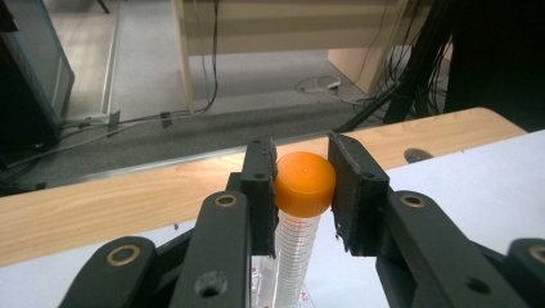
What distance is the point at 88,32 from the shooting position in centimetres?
227.0

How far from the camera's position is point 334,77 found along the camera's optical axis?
2.055 meters

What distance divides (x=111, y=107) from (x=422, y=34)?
5.414 ft

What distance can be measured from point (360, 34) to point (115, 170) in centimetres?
142.4

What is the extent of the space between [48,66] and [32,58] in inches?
6.74

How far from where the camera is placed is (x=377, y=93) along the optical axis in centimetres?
185.3

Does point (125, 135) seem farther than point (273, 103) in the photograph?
No

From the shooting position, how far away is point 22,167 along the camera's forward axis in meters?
1.157

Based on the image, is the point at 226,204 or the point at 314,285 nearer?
the point at 226,204

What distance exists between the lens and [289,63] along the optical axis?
2.164 meters

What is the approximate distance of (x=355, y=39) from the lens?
155.4 cm

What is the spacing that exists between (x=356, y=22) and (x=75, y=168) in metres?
1.540

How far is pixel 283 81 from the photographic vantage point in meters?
1.927

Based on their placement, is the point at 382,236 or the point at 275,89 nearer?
the point at 382,236

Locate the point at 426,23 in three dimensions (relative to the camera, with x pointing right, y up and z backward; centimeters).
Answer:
(71.8, 59.9, -127.6)

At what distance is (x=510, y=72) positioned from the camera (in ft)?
3.404

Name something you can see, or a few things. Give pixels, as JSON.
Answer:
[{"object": "orange cap", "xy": [306, 181]}]

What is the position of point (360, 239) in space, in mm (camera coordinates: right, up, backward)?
(26, -25, -80)
